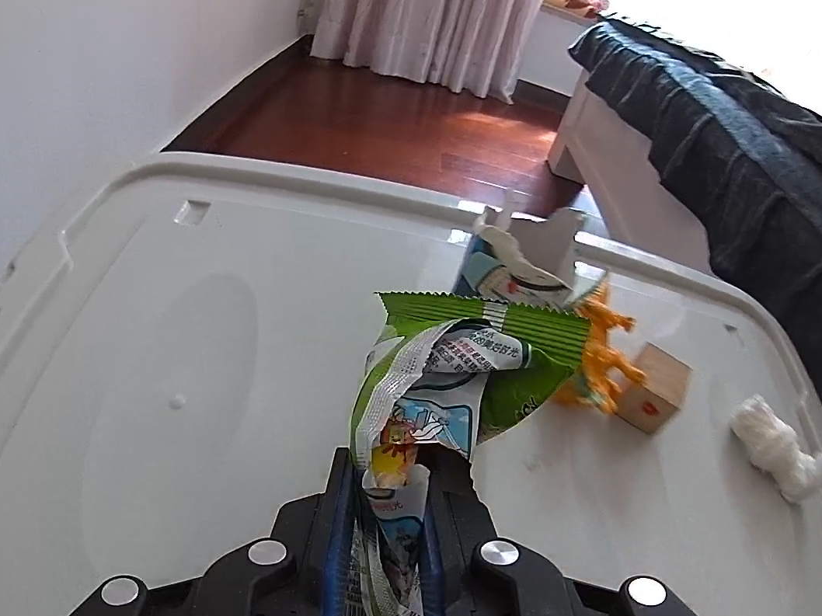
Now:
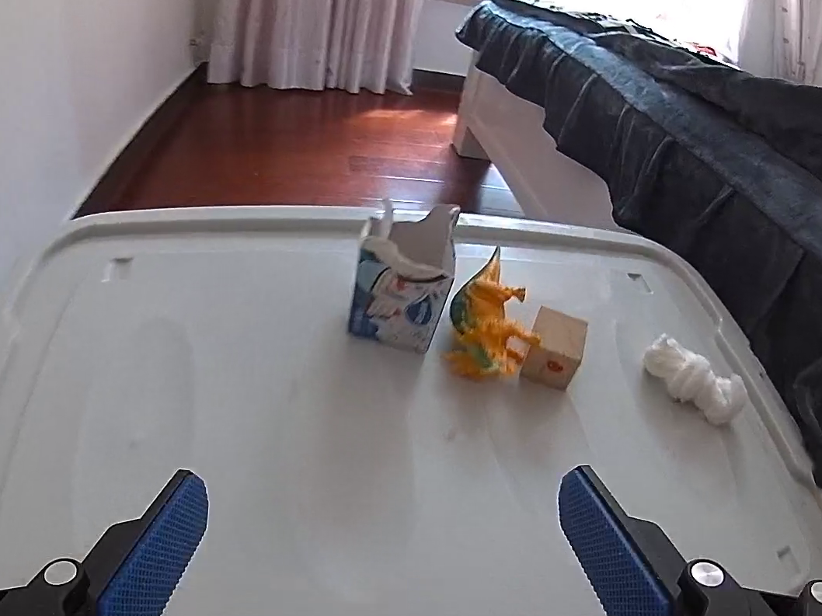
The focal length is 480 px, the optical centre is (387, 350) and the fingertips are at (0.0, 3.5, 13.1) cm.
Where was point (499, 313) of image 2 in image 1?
[603, 339]
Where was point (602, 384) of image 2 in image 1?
[688, 437]
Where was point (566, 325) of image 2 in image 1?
[670, 366]
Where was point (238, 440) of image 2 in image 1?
[293, 424]
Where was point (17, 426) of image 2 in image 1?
[45, 359]
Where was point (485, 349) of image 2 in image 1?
[587, 376]
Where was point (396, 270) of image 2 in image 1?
[510, 269]
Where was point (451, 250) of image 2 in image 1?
[571, 261]
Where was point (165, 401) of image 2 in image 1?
[220, 364]
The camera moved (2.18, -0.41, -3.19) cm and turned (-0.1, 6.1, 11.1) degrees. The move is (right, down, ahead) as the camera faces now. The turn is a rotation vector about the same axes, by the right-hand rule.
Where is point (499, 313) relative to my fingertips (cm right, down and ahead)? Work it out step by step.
In image 1: (603, 339)
Lens distortion: too large to triangulate
Depth ~ 29.6 cm
Right of the camera = (x - centre x) * depth / focal length = (499 - 387) * 29.6 / 480 = 6.9 cm
Down from the camera = (y - centre y) * depth / focal length = (313 - 350) * 29.6 / 480 = -2.3 cm
From the fingertips = (right, down, depth) - fingertips = (6.9, -2.3, 29.6) - (0.0, 3.5, 13.1) = (6.9, -5.8, 16.5) cm
Is that point where the fingertips would close? no
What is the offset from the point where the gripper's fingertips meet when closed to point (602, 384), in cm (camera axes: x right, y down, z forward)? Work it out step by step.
In image 1: (688, 437)
Lens distortion: too large to triangulate
Depth ~ 31.1 cm
Right of the camera ~ 15.0 cm
Down from the camera ~ 2.4 cm
From the fingertips = (right, down, depth) - fingertips = (15.0, 2.4, 31.1) - (0.0, 3.5, 13.1) = (15.0, -1.1, 18.0) cm
Is that point where the fingertips would close? no
